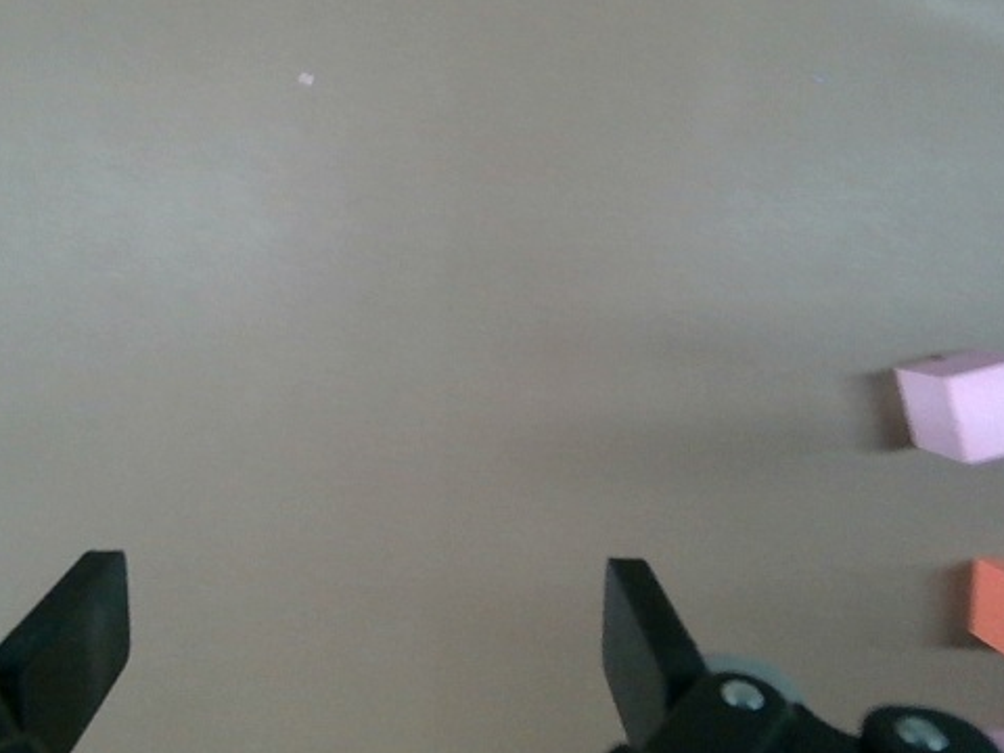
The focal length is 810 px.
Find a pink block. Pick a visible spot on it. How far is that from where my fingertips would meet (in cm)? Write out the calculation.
Where the fingertips would meet: pixel (367, 600), depth: about 16.4 cm
Pink block: pixel (977, 408), depth: about 54.8 cm
Forward = object depth - fingertip depth = 54.8 - 16.4 = 38.4 cm
Right of the fingertips: about 39.2 cm
Down from the fingertips: about 1.6 cm
Distance = sqrt(forward^2 + right^2 + down^2) = sqrt(38.4^2 + 39.2^2 + 1.6^2) = 54.9 cm
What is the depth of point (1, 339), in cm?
62.1
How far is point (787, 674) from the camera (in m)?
0.616
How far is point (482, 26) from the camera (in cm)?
60.8
